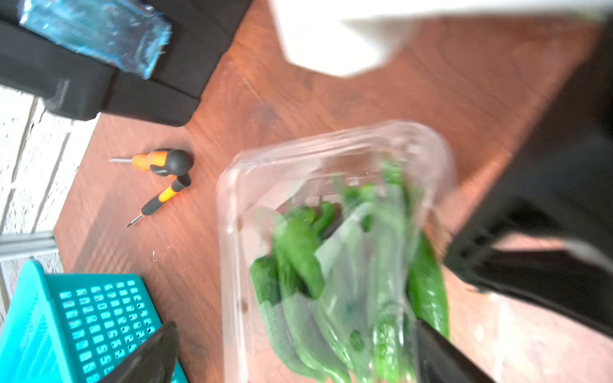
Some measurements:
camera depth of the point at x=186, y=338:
27.6 centimetres
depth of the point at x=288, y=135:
21.1 centimetres
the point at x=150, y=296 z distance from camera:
30.7 centimetres
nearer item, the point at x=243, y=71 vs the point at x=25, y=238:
the point at x=243, y=71
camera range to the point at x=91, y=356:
19.8 centimetres
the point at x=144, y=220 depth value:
31.5 centimetres
